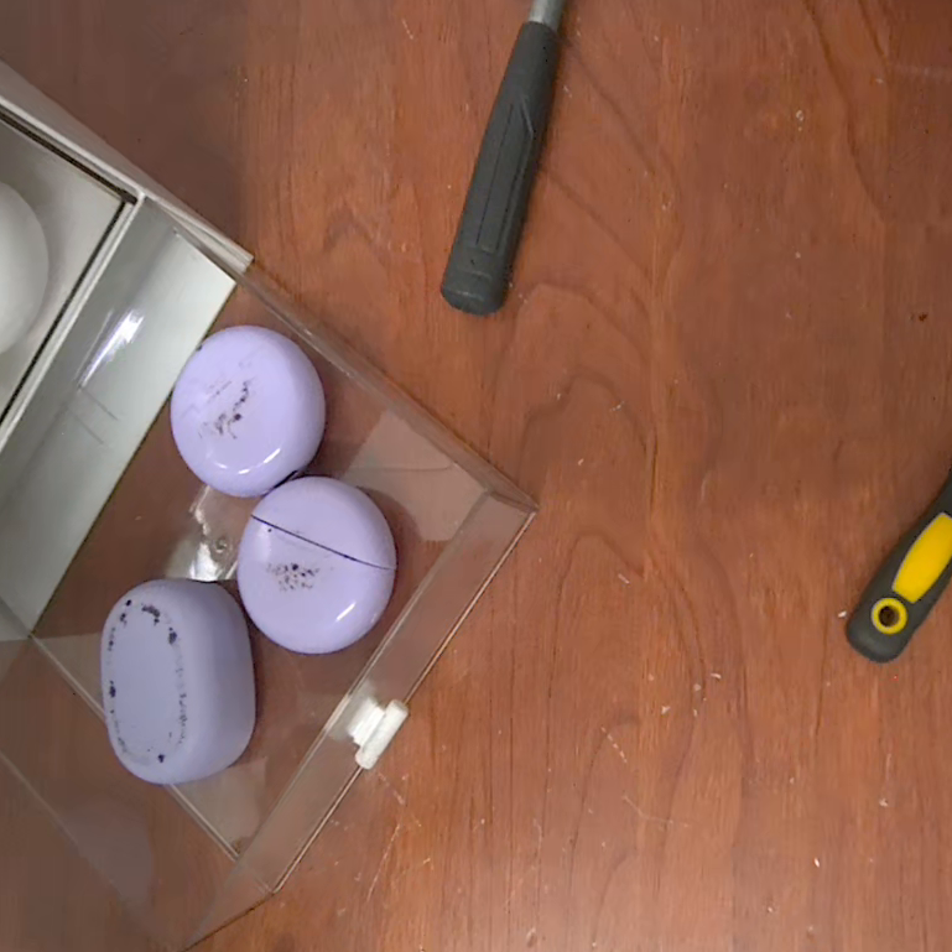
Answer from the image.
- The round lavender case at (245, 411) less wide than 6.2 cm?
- yes
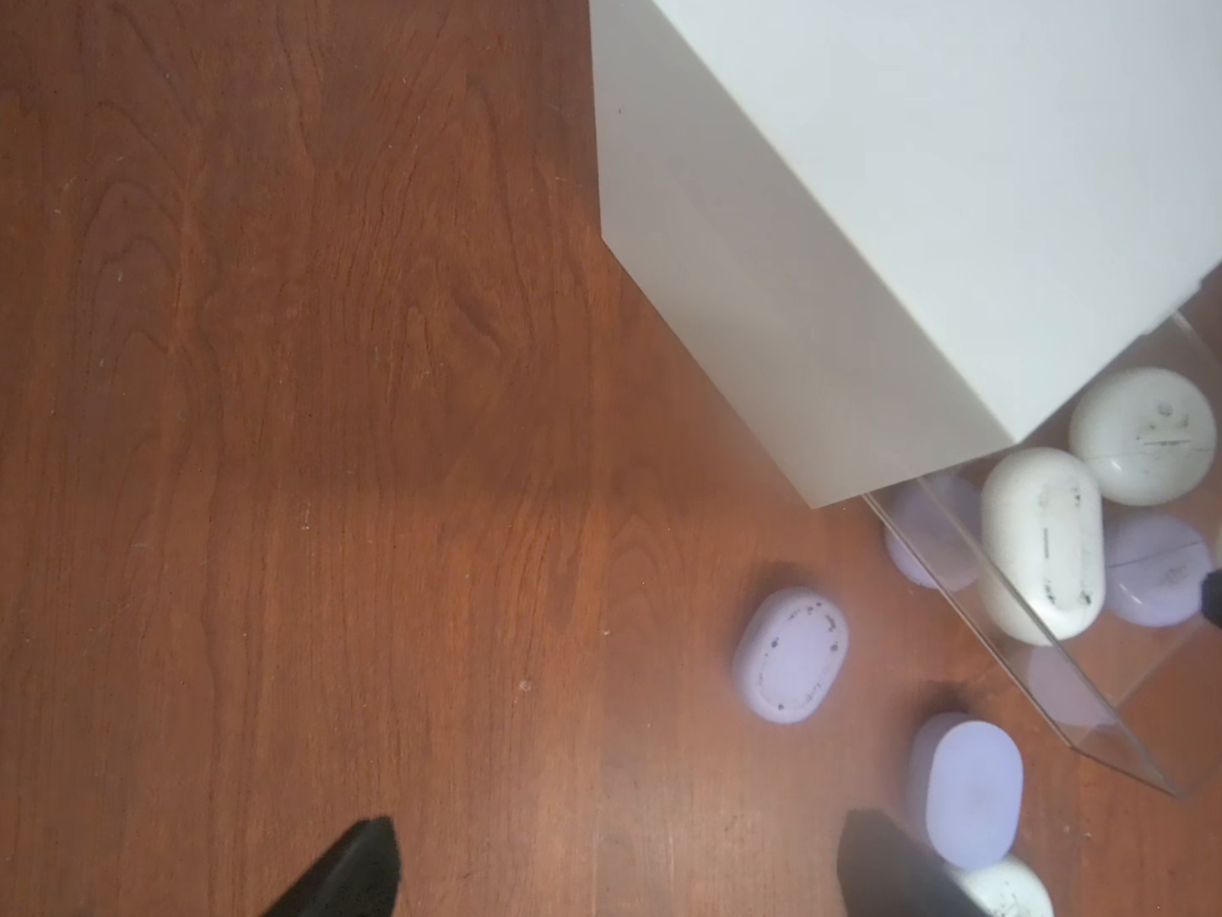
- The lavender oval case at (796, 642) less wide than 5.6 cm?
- yes
